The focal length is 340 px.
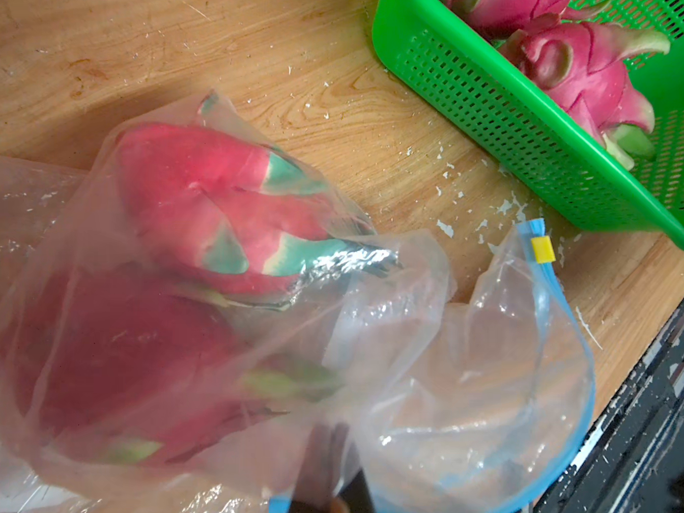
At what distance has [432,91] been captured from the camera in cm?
29.8

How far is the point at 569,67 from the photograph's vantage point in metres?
0.249

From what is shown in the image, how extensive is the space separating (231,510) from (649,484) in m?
0.405

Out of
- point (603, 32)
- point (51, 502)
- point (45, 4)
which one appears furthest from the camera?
point (603, 32)

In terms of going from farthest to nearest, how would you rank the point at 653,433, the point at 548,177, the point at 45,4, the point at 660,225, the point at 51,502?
the point at 653,433 → the point at 548,177 → the point at 660,225 → the point at 45,4 → the point at 51,502

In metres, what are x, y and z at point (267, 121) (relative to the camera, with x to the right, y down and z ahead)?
(-0.059, -0.101, 0.268)

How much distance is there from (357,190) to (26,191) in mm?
227

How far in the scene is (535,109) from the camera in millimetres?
243

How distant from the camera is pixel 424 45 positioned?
260 millimetres

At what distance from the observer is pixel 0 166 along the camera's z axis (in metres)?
0.202

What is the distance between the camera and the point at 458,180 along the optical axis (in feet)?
1.071

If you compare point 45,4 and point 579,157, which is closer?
point 45,4

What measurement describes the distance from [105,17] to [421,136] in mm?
264

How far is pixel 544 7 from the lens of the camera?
0.957ft

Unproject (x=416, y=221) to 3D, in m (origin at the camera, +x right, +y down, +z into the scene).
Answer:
(0.065, -0.030, 0.304)

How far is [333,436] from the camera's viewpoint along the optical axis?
87 millimetres

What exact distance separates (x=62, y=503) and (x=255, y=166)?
21.2 centimetres

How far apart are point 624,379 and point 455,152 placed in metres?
0.284

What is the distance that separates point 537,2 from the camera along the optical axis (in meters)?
0.289

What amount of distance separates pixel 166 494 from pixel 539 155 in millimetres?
367

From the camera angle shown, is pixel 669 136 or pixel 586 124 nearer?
pixel 586 124

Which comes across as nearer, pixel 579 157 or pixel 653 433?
pixel 579 157

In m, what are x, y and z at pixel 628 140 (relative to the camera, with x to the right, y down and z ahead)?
(0.273, -0.104, 0.337)
